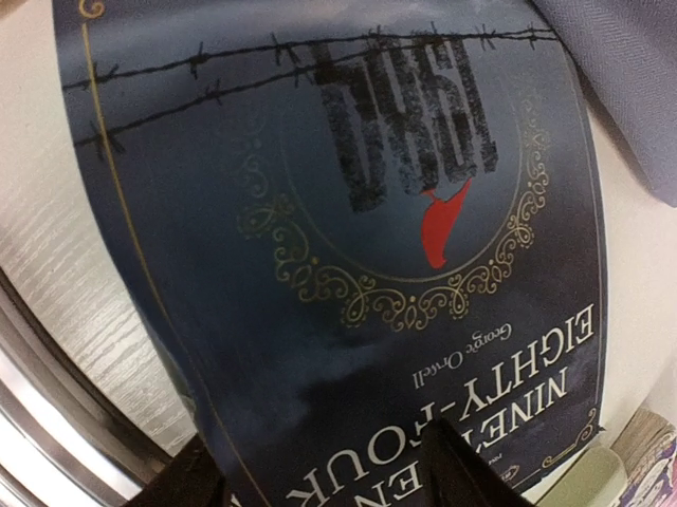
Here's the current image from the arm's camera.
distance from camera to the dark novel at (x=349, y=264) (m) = 0.081
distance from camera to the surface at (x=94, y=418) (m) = 0.082
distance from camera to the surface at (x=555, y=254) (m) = 0.101
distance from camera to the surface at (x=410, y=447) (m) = 0.093
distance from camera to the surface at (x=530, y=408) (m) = 0.108
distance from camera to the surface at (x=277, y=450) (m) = 0.080
